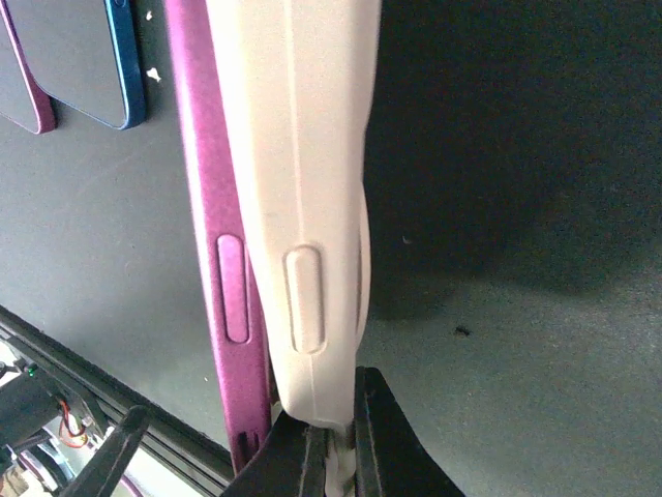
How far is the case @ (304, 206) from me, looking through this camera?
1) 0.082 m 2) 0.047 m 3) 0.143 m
2
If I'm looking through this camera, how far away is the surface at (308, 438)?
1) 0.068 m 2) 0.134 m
1
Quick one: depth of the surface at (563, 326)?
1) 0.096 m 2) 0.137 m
1
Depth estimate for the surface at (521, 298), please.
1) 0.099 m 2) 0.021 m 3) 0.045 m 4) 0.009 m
1
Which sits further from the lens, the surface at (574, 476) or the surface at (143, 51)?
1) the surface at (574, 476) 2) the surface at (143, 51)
2
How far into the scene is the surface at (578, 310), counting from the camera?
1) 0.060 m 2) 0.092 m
2
